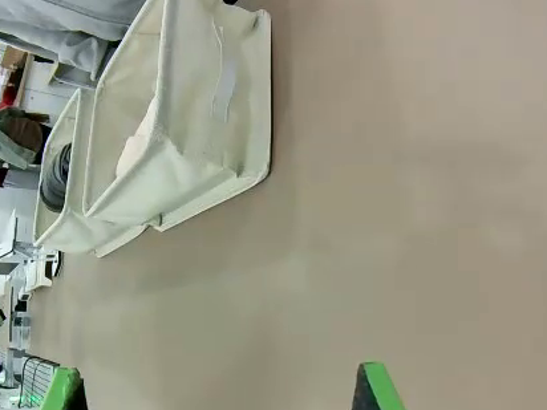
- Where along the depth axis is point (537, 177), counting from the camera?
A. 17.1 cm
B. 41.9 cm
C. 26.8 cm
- C.
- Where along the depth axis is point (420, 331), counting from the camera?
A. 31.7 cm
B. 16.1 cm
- A.
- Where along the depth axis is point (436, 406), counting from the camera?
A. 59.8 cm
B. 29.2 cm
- B.
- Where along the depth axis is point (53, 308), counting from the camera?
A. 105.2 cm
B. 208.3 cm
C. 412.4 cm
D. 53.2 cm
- B.
